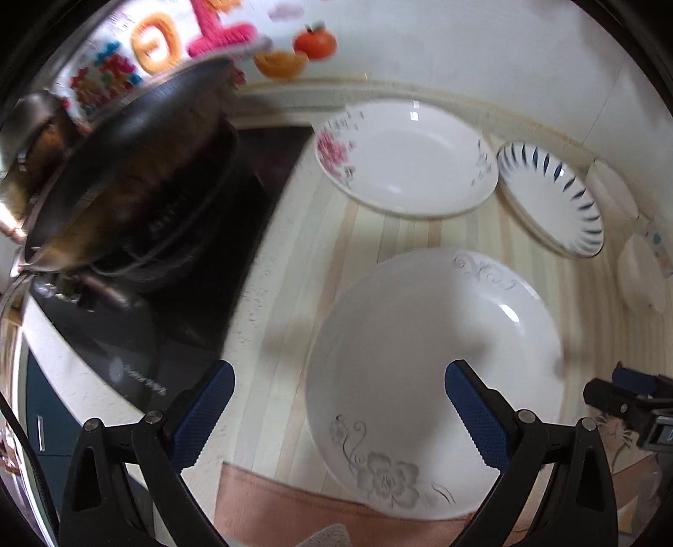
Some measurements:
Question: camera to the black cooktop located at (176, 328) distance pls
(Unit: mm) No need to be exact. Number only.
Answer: 247

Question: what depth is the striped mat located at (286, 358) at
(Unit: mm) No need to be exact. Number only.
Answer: 231

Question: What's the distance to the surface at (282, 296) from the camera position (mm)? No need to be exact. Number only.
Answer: 254

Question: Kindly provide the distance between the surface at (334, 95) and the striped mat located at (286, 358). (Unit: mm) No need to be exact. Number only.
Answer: 410

